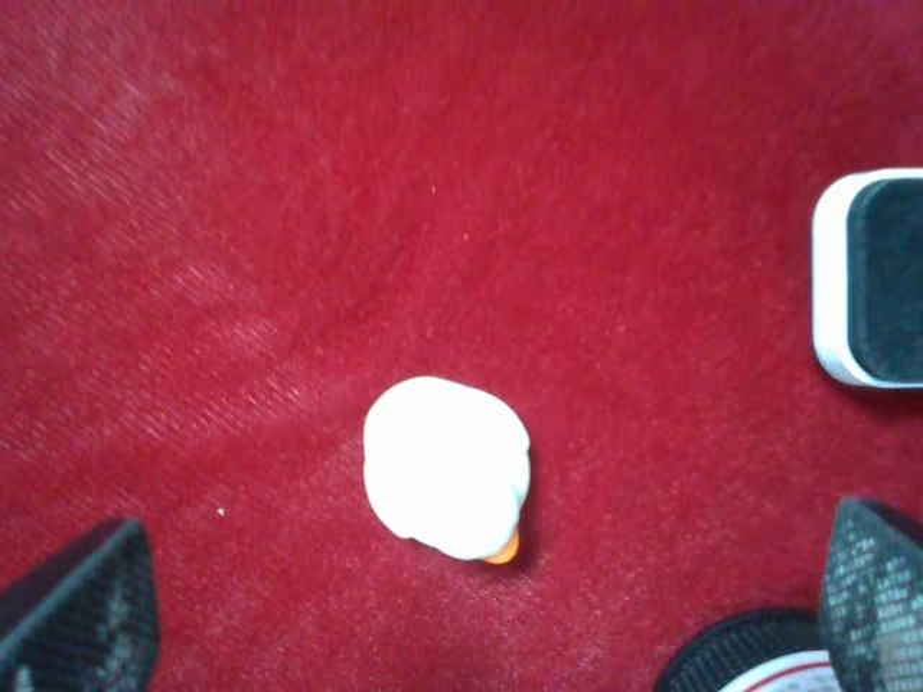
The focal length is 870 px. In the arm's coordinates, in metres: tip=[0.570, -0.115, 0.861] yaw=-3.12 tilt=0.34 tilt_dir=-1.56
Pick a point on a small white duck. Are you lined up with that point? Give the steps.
Small white duck: at (444, 486)
Going straight down, the gripper lands at: (476, 445)
Offset right in the picture: about -0.008 m
Offset up in the picture: about -0.010 m
Picture right, in the arm's axes = (cos(yaw), sin(yaw)) = (cos(-3.12), sin(-3.12)) = (-1.000, -0.022)
Picture up, in the arm's axes = (-sin(yaw), cos(yaw)) = (0.022, -1.000)
Move = offset right * picture right + offset up * picture up = -0.008 * (-1.000, -0.022) + (-0.010) * (0.022, -1.000) = (0.008, 0.010) m
New position = tip + move = (0.570, -0.115) + (0.008, 0.010) = (0.578, -0.105) m
Length of the move = sqrt(0.008^2 + 0.010^2) = 0.013 m
Lined up (within 0.02 m)? 0.013 < 0.02, so yes
